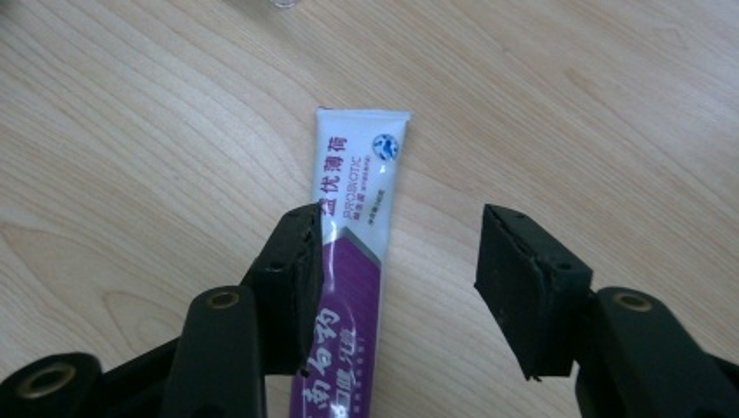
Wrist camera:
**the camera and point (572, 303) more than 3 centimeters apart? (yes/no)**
Yes

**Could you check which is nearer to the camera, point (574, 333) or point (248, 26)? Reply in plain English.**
I'd say point (574, 333).

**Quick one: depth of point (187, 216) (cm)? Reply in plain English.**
17.4 centimeters, roughly.

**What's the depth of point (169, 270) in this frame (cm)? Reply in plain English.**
16.9 centimeters from the camera.

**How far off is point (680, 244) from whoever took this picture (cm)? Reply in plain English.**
Roughly 19.2 centimeters from the viewpoint.

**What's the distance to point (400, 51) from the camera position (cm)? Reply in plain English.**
I'd estimate 20.0 centimeters.

